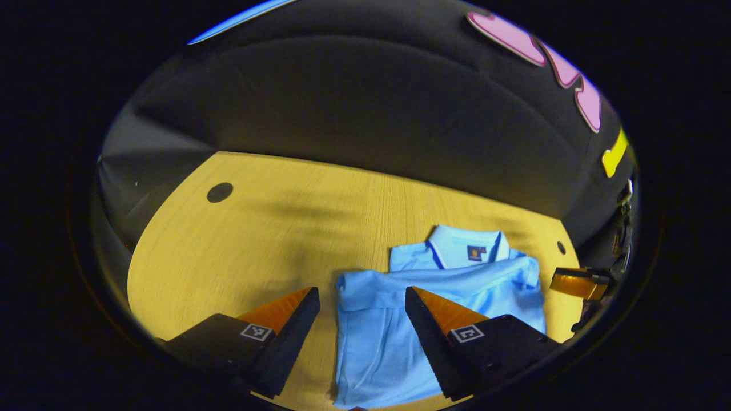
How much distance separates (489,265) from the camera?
232mm

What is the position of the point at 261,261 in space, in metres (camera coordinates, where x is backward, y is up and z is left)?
(-0.192, -0.074, 0.134)

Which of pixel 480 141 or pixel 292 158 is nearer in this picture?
pixel 480 141

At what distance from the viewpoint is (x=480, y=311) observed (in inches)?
6.86

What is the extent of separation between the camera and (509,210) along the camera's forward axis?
1.214 feet

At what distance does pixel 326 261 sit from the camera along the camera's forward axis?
215mm

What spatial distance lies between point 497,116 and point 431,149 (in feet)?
0.411

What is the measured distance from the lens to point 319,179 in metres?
0.323

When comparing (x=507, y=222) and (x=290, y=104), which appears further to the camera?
(x=507, y=222)

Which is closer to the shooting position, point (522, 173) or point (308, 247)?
point (308, 247)

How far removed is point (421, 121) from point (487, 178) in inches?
7.66

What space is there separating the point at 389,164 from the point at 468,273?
0.242m

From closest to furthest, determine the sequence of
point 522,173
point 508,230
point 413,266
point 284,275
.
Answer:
1. point 284,275
2. point 413,266
3. point 522,173
4. point 508,230

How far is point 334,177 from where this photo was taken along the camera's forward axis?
33.4cm

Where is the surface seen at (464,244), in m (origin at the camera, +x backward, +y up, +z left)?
(-0.263, -0.063, -0.152)

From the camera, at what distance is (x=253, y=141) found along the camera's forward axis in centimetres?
27.6

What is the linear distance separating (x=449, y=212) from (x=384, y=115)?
225 millimetres

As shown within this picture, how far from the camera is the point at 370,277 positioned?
0.653ft

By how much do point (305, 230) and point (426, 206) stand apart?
0.211 m

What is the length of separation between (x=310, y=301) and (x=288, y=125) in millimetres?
269

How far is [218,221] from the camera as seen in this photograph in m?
0.213

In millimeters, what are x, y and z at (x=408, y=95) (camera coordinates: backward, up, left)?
(-178, 156, -46)

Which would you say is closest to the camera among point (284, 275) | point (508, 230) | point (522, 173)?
point (284, 275)
